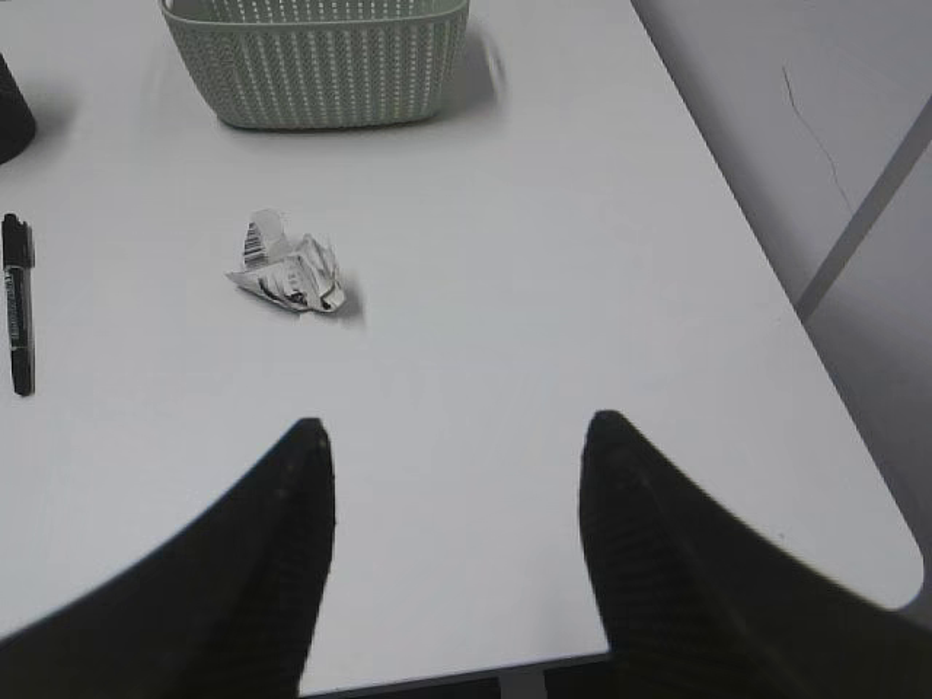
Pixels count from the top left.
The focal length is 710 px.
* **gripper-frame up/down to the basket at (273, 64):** 0.032 m up.
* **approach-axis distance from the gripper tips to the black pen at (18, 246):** 0.329 m.
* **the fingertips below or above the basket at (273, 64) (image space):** Below.
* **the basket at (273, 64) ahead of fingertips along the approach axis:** 0.408 m.
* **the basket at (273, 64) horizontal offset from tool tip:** 0.117 m to the left.
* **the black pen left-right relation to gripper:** Left.
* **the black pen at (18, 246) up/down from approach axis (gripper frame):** 0.067 m down.
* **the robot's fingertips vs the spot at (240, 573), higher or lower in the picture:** Higher.
